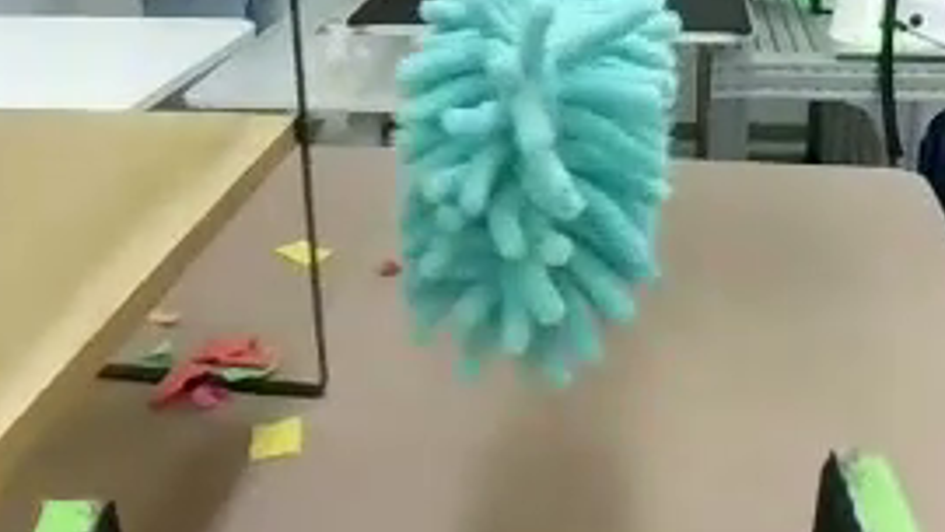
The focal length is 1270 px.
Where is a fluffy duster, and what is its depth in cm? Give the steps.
Pixel: (544, 75)
Opposite edges: (404, 100), (665, 127)
Apparent size = √((665 - 404)² + (127 - 100)²) = 262 px
Physical size ≈ 6.1 cm
Depth = focal length × physical size / apparent size = 1270 × 6.1 / 262 = 29.6 cm
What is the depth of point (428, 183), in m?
0.29
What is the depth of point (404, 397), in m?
0.68
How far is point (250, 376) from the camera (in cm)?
70.0
